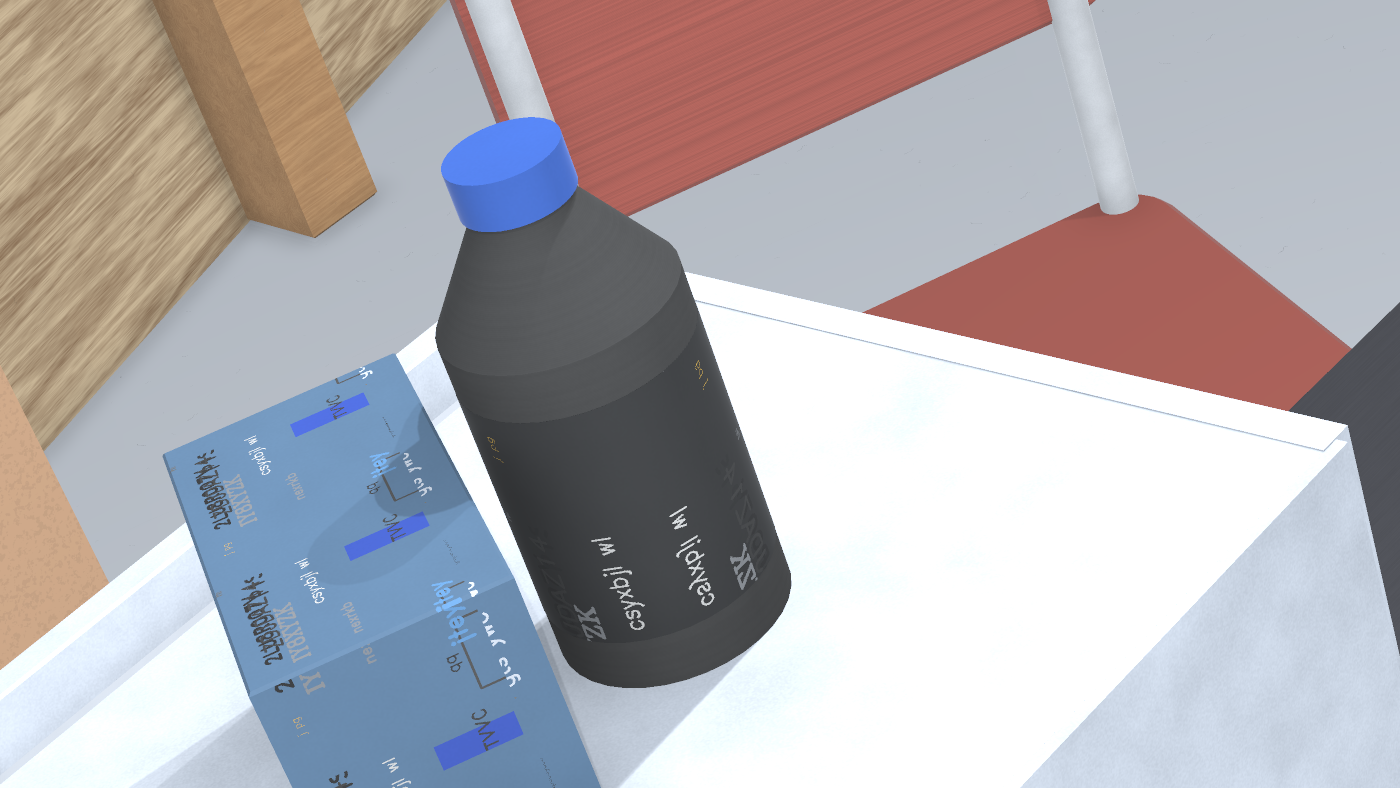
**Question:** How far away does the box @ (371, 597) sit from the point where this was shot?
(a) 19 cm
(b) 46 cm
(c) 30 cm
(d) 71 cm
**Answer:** (d) 71 cm

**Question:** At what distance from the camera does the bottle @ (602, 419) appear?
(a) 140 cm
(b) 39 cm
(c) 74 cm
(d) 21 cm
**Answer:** (c) 74 cm

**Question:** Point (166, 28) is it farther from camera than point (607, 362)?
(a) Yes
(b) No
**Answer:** (a) Yes

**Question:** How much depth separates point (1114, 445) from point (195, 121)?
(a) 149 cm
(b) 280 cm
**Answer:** (b) 280 cm

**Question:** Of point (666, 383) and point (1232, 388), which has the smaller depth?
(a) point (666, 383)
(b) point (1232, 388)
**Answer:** (a) point (666, 383)

